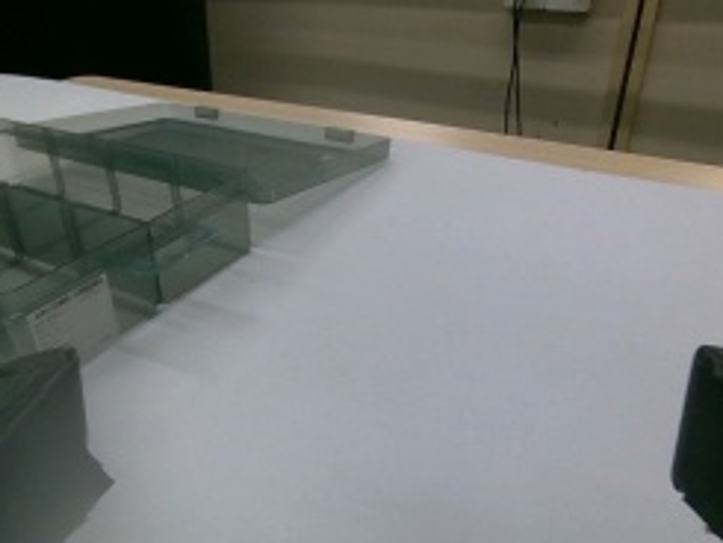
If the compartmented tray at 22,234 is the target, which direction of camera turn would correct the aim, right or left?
left
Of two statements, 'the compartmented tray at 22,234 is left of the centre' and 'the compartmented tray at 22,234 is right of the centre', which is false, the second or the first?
the second
